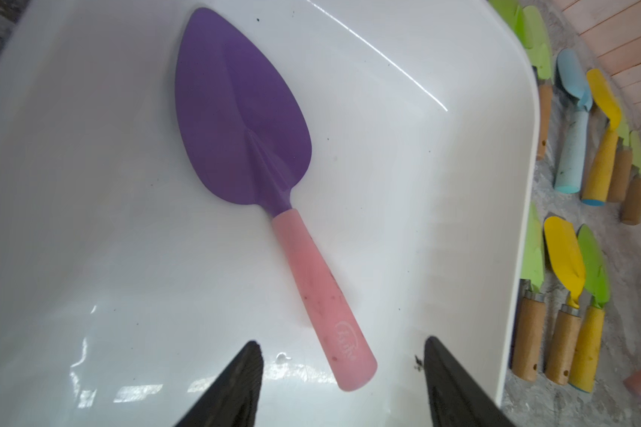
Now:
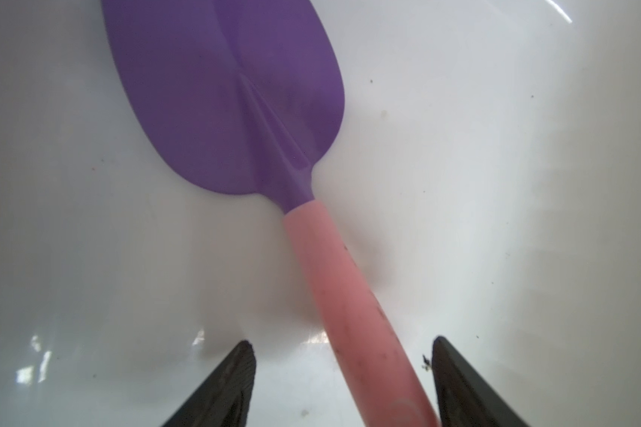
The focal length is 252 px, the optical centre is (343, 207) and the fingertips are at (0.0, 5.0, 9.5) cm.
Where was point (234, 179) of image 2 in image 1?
[241, 194]
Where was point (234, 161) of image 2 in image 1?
[242, 184]
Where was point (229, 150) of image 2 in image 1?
[239, 177]
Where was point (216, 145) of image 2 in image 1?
[231, 173]
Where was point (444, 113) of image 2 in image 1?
[373, 159]
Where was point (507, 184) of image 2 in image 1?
[414, 205]
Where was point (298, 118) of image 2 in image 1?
[281, 158]
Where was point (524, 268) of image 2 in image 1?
[427, 261]
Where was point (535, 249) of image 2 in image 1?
[434, 248]
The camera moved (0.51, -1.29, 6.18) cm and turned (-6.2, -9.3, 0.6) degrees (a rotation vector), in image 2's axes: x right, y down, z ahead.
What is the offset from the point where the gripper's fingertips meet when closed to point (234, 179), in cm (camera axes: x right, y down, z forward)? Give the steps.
Same point in image 1: (241, 194)
Lens distortion: small
Corrected for the turn = (241, 194) rotated by (6.2, 9.3, -0.6) degrees = (285, 169)
Parallax in x = 285 - 234 = 51 px
Pixels from centre = 285 - 343 = -58 px
Depth = (focal length * move right - pixels from centre * move ahead) / parallax = (252 * 0.51 - (-58) * 6.18) / 51 = (128.52 - (-358.44)) / 51 = 486.96 / 51 = 9.5 cm
Right of the camera = (x - centre x) * depth / focal length = (234 - 343) * 9.5 / 252 = -4.1 cm
Down from the camera = (y - centre y) * depth / focal length = (179 - 207) * 9.5 / 252 = -1.1 cm
Offset = (right, down, depth) - fingertips = (-4.1, -1.1, 9.5) - (0.0, 5.0, 9.5) = (-4.1, -6.1, 0.0) cm
Between the fingers? no
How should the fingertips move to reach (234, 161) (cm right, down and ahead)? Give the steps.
Same point in image 1: (242, 184)
Lens distortion: small
Corrected for the turn = (242, 184) rotated by (6.2, 9.3, -0.6) degrees = (285, 159)
Parallax in x = 285 - 234 = 51 px
Pixels from centre = 285 - 343 = -58 px
Depth = (focal length * move right - pixels from centre * move ahead) / parallax = (252 * 0.51 - (-58) * 6.18) / 51 = (128.52 - (-358.44)) / 51 = 486.96 / 51 = 9.5 cm
Right of the camera = (x - centre x) * depth / focal length = (234 - 343) * 9.5 / 252 = -4.1 cm
Down from the camera = (y - centre y) * depth / focal length = (161 - 207) * 9.5 / 252 = -1.7 cm
Offset = (right, down, depth) - fingertips = (-4.1, -1.7, 9.5) - (0.0, 5.0, 9.5) = (-4.1, -6.7, 0.0) cm
Between the fingers? no
